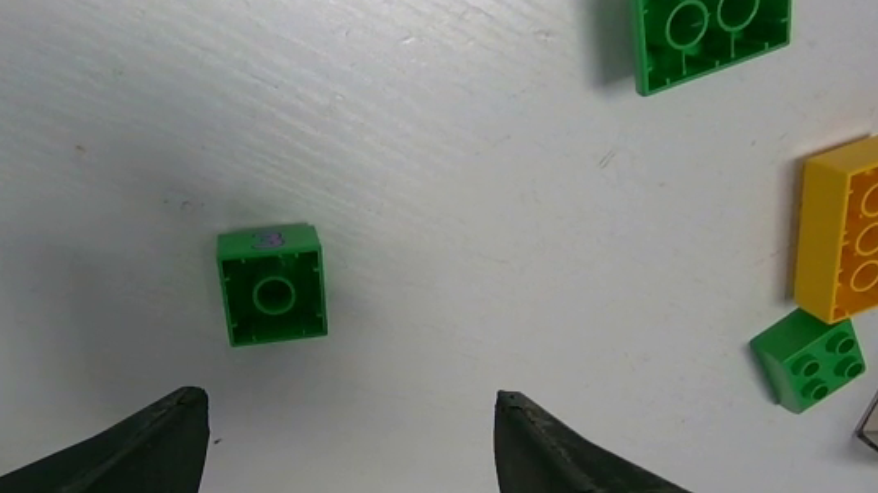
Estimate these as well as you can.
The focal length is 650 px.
Which object has less sideways clearance from the picture's right border, the orange-yellow brick near (850, 264) or the green brick near (713, 5)?
the orange-yellow brick
If a cover slid in from the right edge of the image, would the green brick near (713, 5) be hidden before or after the orange-yellow brick near (850, 264)?
after
